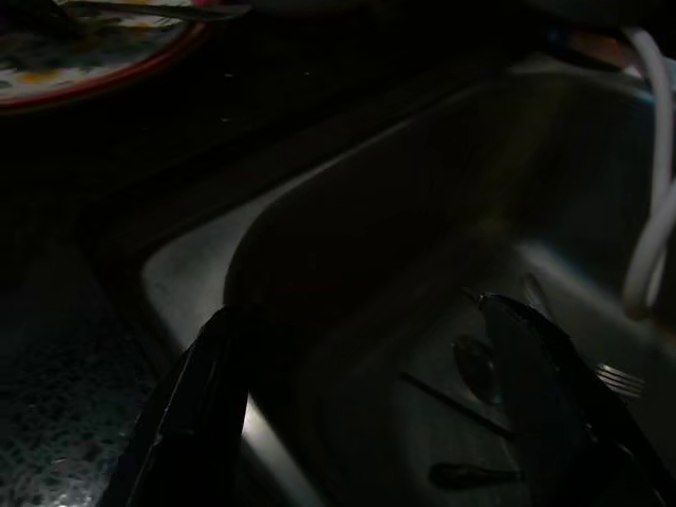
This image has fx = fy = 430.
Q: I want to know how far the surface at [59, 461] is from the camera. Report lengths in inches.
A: The distance from the camera to the surface at [59, 461] is 4.9 inches.
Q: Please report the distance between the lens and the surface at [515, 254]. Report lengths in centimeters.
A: Measured from the camera, the surface at [515, 254] is 42.3 centimeters away.
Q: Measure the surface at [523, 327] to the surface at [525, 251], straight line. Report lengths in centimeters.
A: The actual distance between the surface at [523, 327] and the surface at [525, 251] is close to 36.8 centimeters.
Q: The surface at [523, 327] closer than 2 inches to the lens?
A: no
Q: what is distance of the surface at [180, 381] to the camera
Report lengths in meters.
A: The distance from the camera to the surface at [180, 381] is 0.073 meters.
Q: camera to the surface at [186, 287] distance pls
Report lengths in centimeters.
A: The z-distance from the camera to the surface at [186, 287] is 17.6 centimeters.
